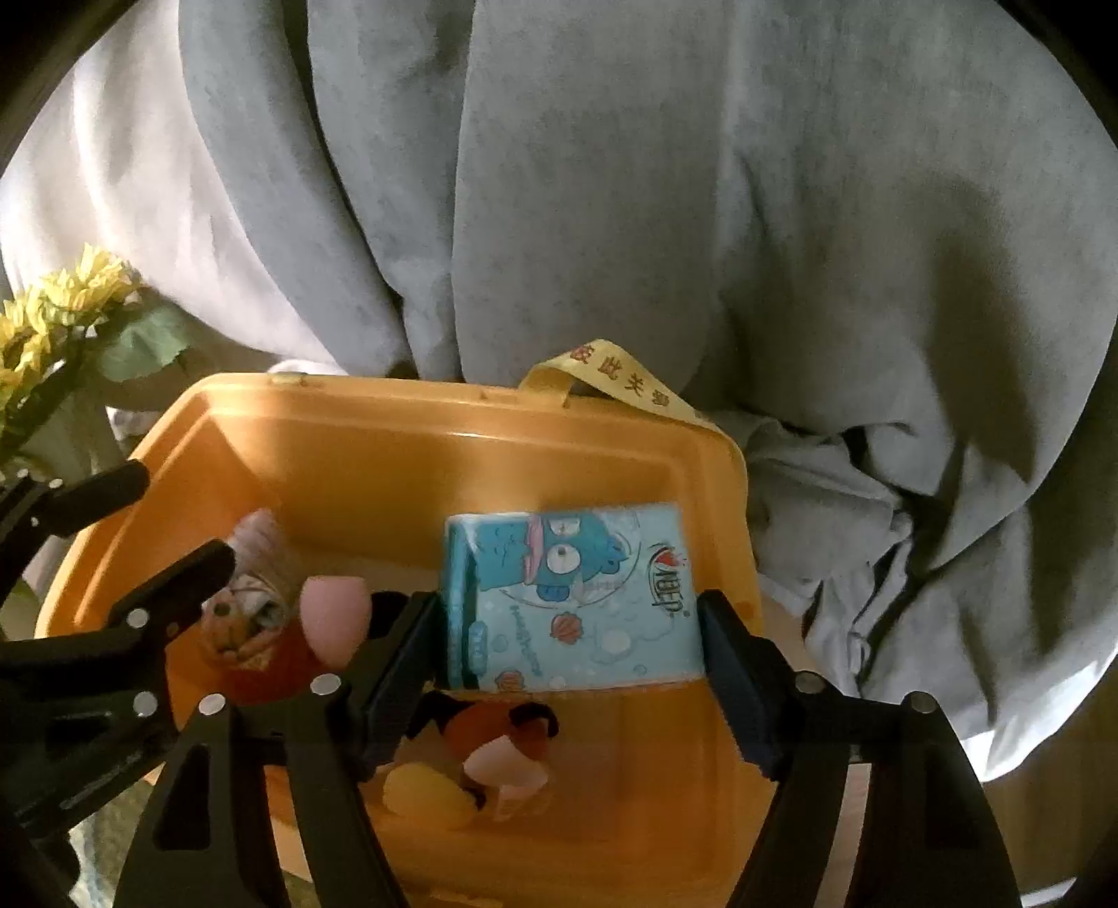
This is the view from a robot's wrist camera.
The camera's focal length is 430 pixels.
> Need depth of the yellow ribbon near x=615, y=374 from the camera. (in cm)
16.5
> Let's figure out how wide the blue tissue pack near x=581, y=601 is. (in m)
0.064
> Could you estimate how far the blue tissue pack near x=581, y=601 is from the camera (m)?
0.103
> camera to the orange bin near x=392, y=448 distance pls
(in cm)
19.6
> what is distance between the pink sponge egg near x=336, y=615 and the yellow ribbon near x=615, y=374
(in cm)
16.6
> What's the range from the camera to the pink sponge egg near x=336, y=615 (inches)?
6.9
